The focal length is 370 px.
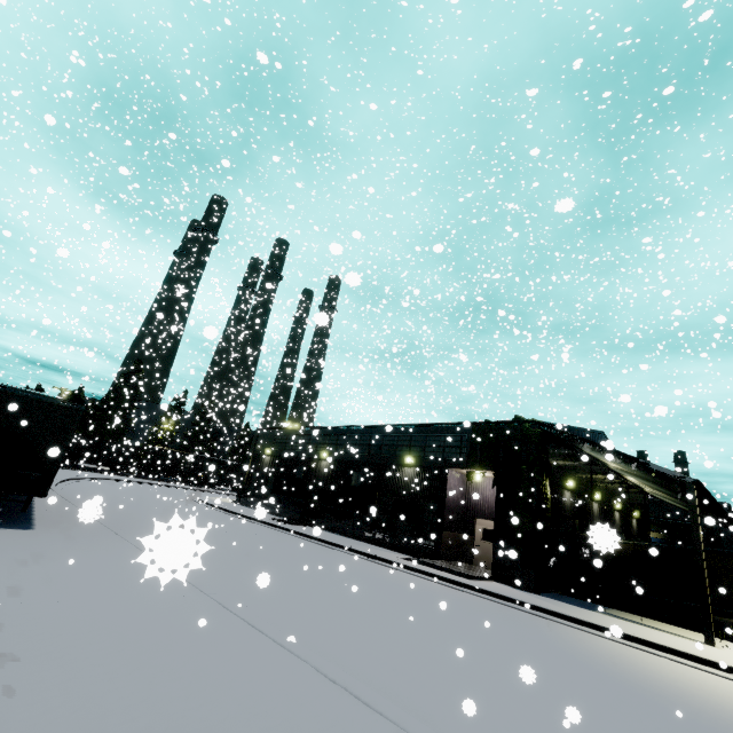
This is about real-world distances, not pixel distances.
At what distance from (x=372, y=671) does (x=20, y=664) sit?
16.2ft

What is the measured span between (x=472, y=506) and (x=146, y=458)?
5870 centimetres

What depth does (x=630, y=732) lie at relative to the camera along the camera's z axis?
590cm

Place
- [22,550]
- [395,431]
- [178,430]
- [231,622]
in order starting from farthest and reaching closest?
1. [178,430]
2. [395,431]
3. [22,550]
4. [231,622]

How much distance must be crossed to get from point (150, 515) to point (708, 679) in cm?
2299

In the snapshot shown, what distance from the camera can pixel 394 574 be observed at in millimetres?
16109

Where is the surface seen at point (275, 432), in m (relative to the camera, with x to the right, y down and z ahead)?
(-9.33, 6.75, 37.56)

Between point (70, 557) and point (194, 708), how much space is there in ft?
22.8

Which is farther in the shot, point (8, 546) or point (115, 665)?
point (8, 546)

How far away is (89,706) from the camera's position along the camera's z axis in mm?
3703

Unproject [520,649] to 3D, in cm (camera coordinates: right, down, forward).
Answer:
(378, 695, 898)

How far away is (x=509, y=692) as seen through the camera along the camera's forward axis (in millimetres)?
6504

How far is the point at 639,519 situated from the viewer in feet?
103

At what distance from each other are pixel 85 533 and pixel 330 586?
7.87 meters

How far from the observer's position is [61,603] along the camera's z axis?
6.04m

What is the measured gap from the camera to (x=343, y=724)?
13.8 ft

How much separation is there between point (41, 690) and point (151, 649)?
4.66 feet

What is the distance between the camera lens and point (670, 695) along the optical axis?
784 centimetres

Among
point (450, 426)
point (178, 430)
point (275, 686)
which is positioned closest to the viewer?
point (275, 686)

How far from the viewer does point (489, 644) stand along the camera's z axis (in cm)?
898

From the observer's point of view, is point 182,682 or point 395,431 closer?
point 182,682

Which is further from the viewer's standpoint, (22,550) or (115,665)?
(22,550)

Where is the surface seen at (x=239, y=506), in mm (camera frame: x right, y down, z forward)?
(-11946, 13243, 34594)
